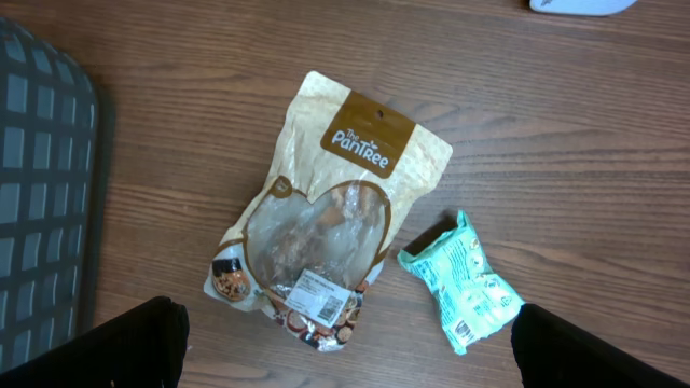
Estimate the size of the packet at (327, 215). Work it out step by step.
Physical size ≈ 21.8 cm
Endpoints: (274, 320), (383, 106)
Size in the image = sqrt((383 - 274)^2 + (320 - 106)^2) = 240 px
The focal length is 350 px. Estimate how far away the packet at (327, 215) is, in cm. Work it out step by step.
Distance from the camera = focal length * physical size / size in the image = 350 * 21.8 / 240 = 31.8 cm
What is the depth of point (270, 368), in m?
0.35
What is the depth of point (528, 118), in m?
0.33
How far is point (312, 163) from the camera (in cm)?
31.3
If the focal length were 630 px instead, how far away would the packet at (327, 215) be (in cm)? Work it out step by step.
Distance from the camera = focal length * physical size / size in the image = 630 * 21.8 / 240 = 57.2 cm
